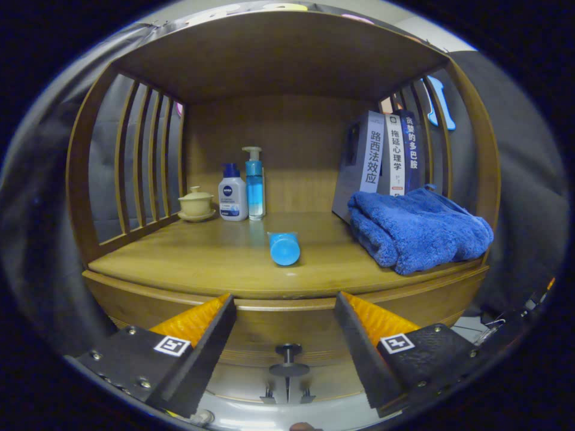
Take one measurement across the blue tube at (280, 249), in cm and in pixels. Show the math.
Physical span ≈ 3.1 cm
Opposite edges: (269, 249), (299, 249)
Span in pixels = 299 − 269 = 30 px
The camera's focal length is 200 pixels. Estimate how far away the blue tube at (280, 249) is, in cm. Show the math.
Depth = focal length × physical span / span in pixels = 200 × 3.1 / 30 = 20.7 cm
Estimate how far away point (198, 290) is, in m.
0.158
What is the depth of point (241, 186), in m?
0.405
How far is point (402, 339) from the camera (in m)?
0.064
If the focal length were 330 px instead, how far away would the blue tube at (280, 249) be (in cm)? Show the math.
Depth = focal length × physical span / span in pixels = 330 × 3.1 / 30 = 34.1 cm
